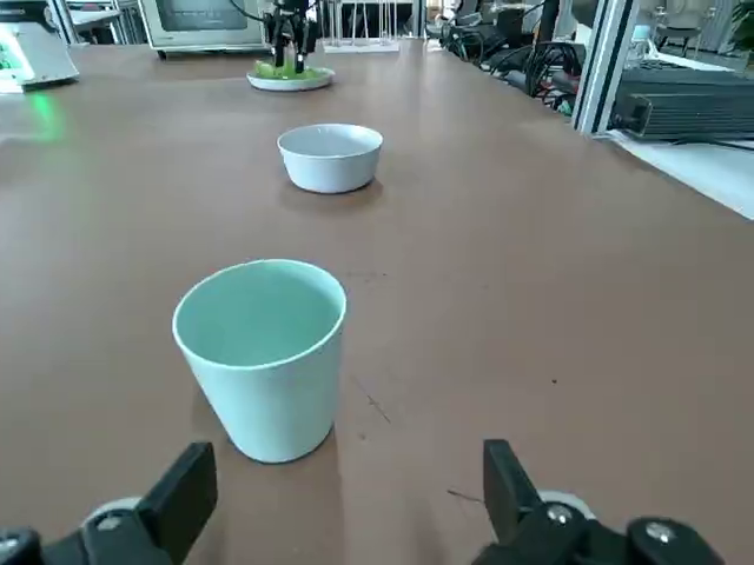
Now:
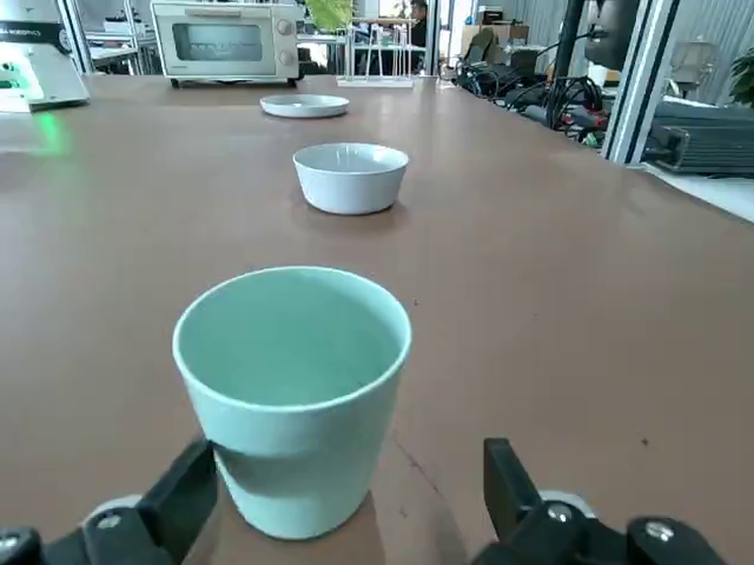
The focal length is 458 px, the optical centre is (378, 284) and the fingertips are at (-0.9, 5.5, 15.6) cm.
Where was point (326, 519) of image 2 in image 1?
[299, 446]
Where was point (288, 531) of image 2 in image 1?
[269, 456]
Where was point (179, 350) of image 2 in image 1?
[177, 332]
